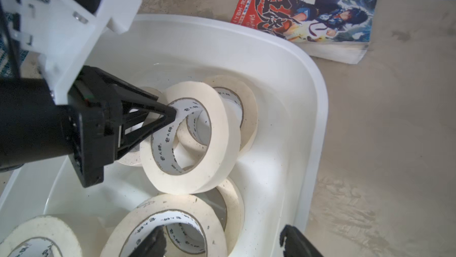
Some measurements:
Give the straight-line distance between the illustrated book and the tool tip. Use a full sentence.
Right now, the illustrated book is 313 millimetres from the gripper tips.
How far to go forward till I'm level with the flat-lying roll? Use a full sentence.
Measured along the approach axis, the fingertips are short of the flat-lying roll by 68 millimetres.
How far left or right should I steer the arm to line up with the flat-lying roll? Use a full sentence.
The lateral shift required before the jaws line up with the flat-lying roll is 60 millimetres left.
